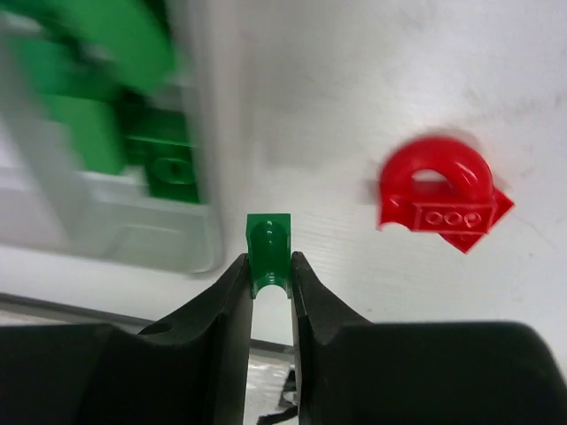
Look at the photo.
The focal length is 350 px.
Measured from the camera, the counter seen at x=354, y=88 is 14.1 centimeters away.
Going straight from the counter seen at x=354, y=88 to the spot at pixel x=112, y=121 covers 9.3 centimeters.
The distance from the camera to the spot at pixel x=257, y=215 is 13.2 centimeters.
